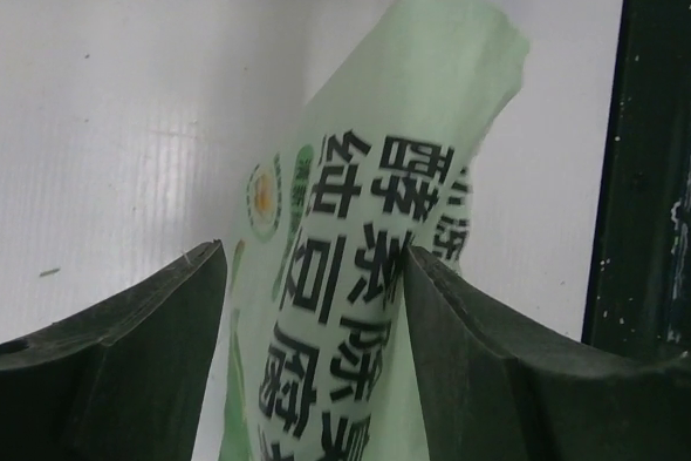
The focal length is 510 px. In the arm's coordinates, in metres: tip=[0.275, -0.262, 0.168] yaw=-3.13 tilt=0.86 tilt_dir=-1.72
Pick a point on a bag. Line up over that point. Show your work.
Bag: pixel (356, 192)
Going straight down, the gripper lands at: (313, 250)
Error right in the image ≈ 0.012 m
Error up in the image ≈ 0.017 m
Image right, in the arm's axes = (cos(yaw), sin(yaw)) = (cos(-3.13), sin(-3.13)) = (-1.000, -0.012)
Image up, in the arm's axes = (-sin(yaw), cos(yaw)) = (0.012, -1.000)
Move = error right × image right + error up × image up = 0.012 × (-1.000, -0.012) + 0.017 × (0.012, -1.000) = (-0.012, -0.017) m
Goal = tip + move = (0.275, -0.262) + (-0.012, -0.017) = (0.263, -0.279) m
Distance to move = √((-0.012)² + (-0.017)²) = 0.021 m
Lined up before moving (within 0.02 m)? 0.021 ≥ 0.02, so no
